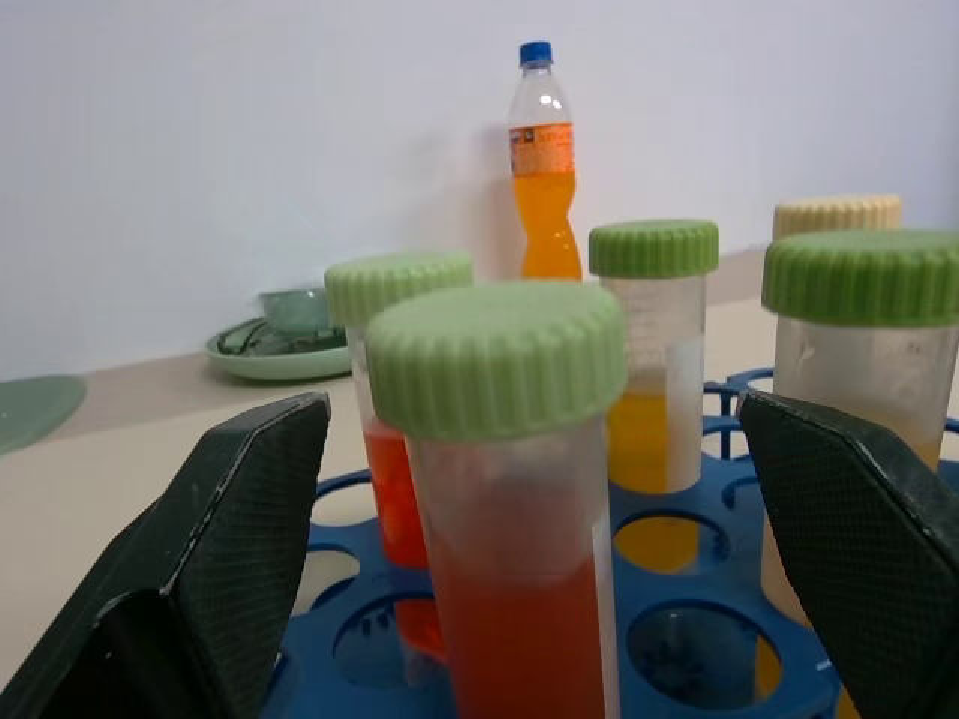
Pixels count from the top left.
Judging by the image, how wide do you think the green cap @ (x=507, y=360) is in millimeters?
34
